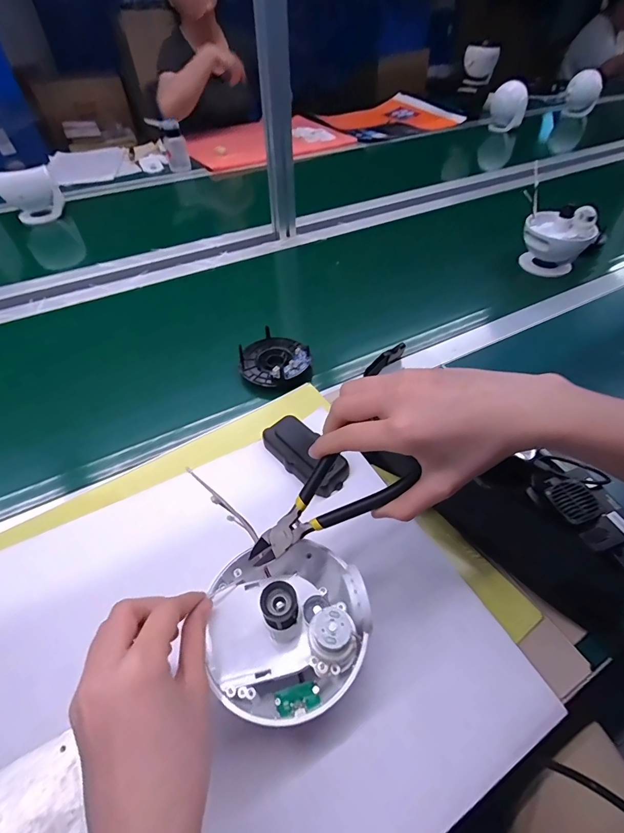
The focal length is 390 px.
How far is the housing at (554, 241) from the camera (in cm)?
72.1
